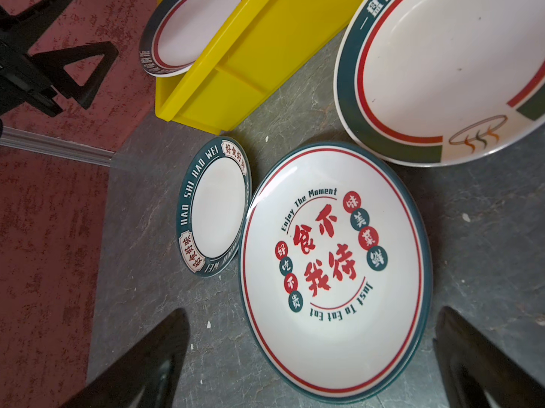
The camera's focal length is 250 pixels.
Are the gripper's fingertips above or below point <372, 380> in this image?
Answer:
above
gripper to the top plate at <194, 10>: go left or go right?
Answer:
left
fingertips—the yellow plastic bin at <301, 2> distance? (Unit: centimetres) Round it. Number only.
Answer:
24
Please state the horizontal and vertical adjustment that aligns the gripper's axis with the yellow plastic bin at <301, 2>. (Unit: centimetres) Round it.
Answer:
1 to the left / 12 up
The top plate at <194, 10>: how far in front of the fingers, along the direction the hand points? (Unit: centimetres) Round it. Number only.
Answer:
35
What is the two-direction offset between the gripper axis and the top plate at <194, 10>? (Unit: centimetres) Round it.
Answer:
16 to the left / 13 up
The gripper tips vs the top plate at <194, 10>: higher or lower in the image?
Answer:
lower
